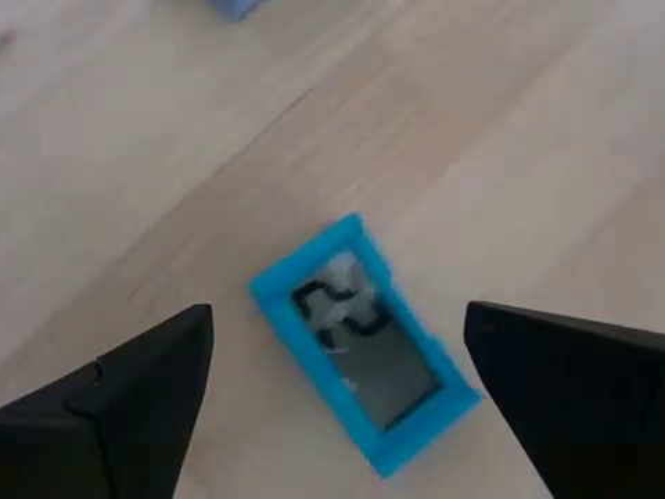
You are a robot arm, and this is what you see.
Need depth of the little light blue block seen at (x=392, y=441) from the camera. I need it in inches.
Around 4.7 in.
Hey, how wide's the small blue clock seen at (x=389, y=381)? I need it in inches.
It measures about 1.3 in.
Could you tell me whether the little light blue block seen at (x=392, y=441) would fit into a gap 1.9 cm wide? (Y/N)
N
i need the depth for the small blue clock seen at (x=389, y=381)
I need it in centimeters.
Approximately 12.1 cm.
